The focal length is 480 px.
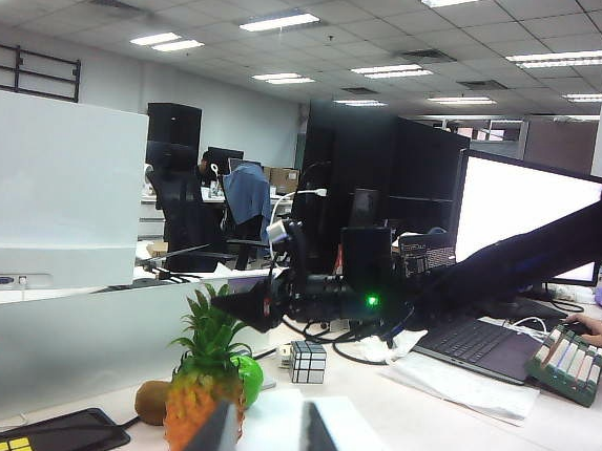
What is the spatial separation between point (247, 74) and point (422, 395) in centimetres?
627.3

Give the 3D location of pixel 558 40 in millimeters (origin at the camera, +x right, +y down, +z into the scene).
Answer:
(2388, -1722, 4357)

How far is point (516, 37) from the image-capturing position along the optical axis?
4427mm

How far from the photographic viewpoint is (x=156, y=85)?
6648 millimetres

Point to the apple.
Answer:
(250, 377)

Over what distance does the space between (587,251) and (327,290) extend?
276 millimetres

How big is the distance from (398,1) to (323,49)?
1.661m

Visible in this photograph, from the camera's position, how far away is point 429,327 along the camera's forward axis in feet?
1.708

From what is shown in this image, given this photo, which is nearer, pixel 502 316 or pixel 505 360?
pixel 505 360

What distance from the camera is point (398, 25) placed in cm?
450.9

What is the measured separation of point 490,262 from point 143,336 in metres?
0.576

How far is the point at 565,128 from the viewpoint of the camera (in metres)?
4.224

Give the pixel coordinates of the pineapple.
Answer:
(206,407)

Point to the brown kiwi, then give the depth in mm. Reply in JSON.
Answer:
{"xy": [152, 403], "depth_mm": 686}

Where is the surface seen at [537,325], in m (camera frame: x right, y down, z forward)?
(0.687, 0.292, 1.378)

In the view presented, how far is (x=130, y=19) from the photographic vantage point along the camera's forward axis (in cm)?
516.5

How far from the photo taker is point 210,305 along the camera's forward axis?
0.615m

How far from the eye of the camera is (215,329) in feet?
2.013

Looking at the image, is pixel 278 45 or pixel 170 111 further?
pixel 170 111

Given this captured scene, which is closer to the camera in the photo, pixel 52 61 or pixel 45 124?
pixel 45 124
